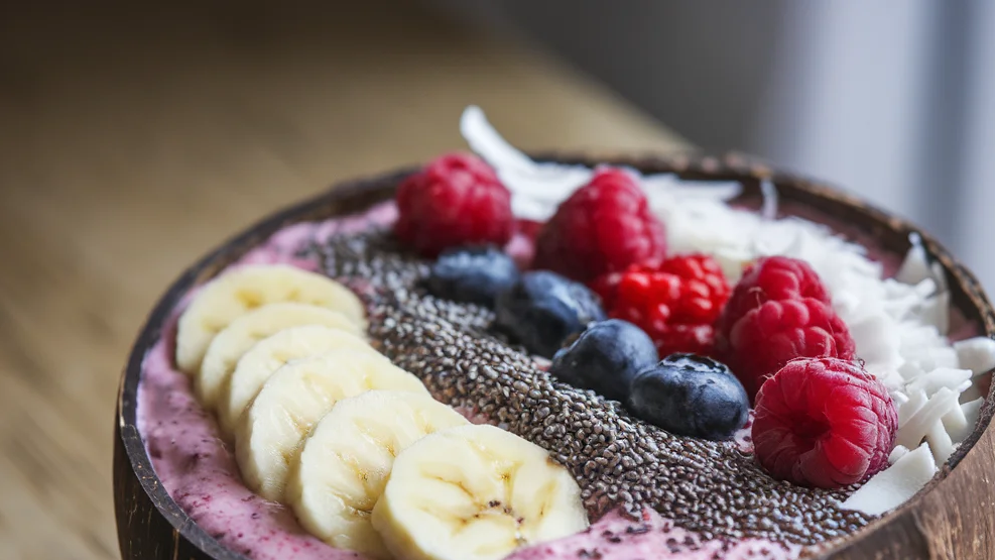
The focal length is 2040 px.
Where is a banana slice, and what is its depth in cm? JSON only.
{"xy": [474, 501], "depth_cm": 27.6}
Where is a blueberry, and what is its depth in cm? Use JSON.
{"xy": [690, 397], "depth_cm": 28.8}
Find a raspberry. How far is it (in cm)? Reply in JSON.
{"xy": [824, 423], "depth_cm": 27.7}
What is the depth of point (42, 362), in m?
0.43
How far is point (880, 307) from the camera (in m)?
0.32
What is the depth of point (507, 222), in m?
0.35
